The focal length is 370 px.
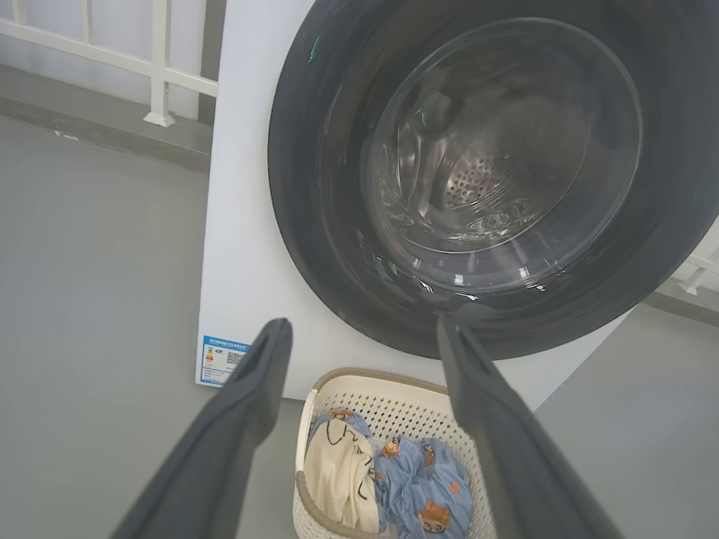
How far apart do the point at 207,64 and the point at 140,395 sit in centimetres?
90.2

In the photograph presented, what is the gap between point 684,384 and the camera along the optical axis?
41.22 inches

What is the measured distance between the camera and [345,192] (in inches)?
15.21

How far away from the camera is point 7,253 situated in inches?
26.85

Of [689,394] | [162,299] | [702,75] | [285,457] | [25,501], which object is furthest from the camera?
[689,394]

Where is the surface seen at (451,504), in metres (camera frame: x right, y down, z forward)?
(0.121, 0.312, 0.492)

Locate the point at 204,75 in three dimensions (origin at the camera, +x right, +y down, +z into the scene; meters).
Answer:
(-0.442, -0.554, 1.055)

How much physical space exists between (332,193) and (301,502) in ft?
1.102

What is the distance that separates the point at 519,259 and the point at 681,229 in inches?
6.89

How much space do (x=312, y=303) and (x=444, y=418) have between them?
290 millimetres

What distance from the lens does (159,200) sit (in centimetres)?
97.5

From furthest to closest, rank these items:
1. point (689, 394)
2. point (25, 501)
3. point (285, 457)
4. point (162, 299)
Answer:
point (689, 394) → point (162, 299) → point (285, 457) → point (25, 501)

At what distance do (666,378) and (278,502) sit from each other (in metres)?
1.146

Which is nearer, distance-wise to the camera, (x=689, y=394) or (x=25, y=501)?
(x=25, y=501)

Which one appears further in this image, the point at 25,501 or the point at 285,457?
the point at 285,457

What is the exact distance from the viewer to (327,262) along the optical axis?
1.363 ft

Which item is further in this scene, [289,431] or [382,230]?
[289,431]

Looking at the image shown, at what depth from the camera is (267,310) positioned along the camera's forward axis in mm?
489

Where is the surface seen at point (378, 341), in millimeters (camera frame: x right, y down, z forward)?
(25, 94, 488)

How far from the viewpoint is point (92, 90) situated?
113.8 centimetres

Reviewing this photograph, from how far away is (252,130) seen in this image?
35.6cm

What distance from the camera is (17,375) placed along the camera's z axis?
52.3 cm

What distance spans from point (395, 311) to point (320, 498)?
24.0 cm
